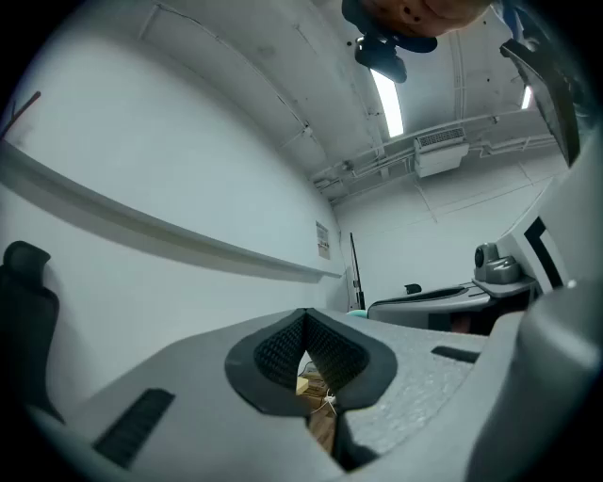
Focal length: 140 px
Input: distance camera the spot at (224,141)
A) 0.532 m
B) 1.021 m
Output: B
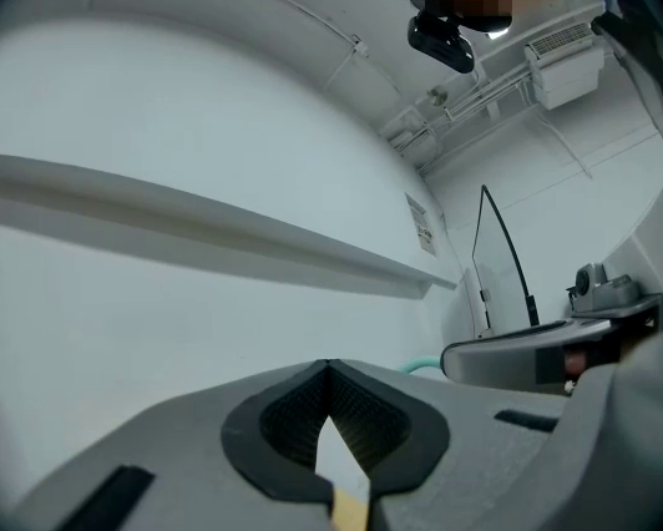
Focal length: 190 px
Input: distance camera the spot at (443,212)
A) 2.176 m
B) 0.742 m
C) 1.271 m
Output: A
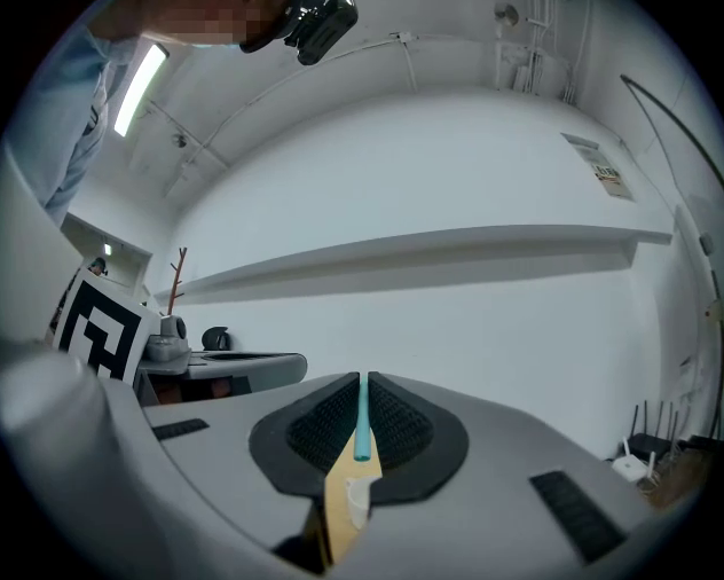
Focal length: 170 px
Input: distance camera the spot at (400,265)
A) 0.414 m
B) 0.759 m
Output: B
